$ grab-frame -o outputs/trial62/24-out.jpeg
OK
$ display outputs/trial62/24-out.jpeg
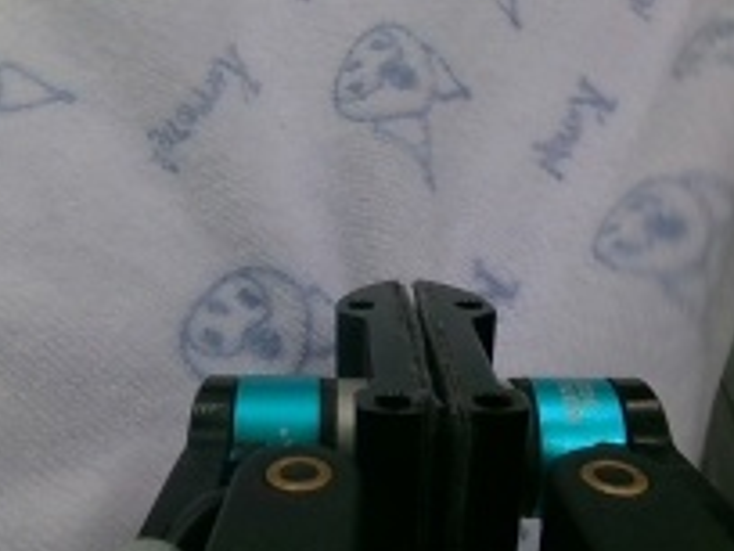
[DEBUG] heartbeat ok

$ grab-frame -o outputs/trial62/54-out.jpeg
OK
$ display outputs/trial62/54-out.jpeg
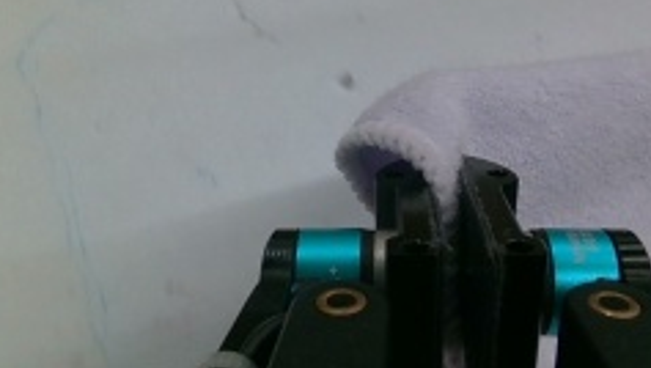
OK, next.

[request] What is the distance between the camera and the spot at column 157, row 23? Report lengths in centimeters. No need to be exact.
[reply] approx. 20 centimetres
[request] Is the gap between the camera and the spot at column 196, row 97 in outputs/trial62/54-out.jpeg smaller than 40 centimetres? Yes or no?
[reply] yes
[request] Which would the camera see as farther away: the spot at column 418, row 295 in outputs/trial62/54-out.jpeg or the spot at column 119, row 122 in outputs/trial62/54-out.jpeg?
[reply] the spot at column 119, row 122 in outputs/trial62/54-out.jpeg
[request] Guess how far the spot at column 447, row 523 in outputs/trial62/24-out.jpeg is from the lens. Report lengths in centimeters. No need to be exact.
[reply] approx. 8 centimetres
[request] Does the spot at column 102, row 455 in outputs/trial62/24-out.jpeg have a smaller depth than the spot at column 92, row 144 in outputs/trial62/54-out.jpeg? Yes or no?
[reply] yes
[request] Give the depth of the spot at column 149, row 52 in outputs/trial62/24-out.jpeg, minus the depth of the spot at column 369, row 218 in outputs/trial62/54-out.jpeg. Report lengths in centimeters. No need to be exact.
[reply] -3 centimetres
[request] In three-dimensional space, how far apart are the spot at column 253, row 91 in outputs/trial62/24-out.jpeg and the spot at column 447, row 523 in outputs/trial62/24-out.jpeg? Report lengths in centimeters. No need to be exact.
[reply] approx. 10 centimetres
